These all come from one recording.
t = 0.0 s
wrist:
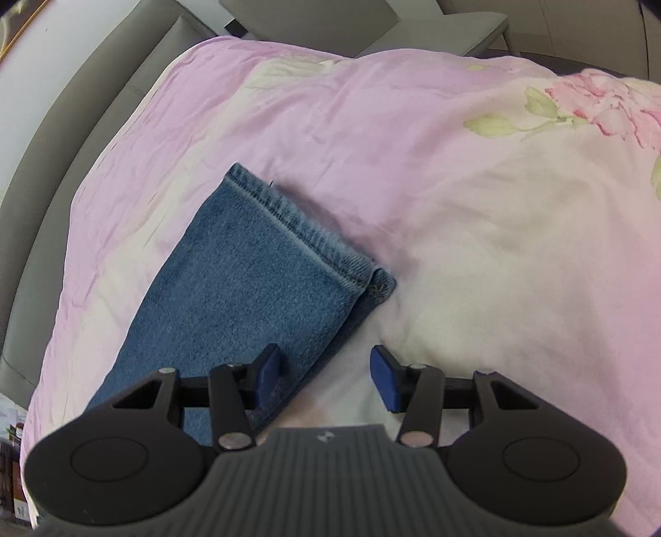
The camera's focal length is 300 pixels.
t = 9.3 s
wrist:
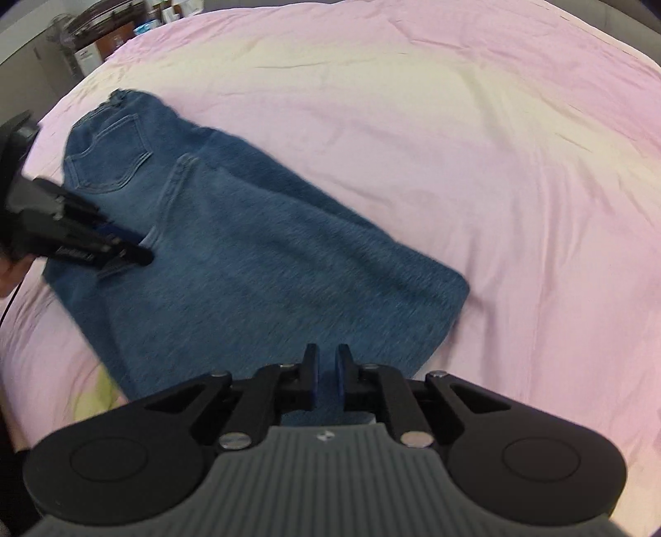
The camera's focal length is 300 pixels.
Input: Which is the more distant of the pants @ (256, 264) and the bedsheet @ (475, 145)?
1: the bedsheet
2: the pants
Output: 1
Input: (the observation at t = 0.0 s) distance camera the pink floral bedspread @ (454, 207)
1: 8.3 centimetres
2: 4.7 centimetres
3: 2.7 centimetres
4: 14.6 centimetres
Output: 4
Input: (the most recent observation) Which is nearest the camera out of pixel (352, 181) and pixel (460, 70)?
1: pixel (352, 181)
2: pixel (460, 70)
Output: 1
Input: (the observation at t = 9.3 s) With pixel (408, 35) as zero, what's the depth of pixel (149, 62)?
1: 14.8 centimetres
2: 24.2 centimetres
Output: 1
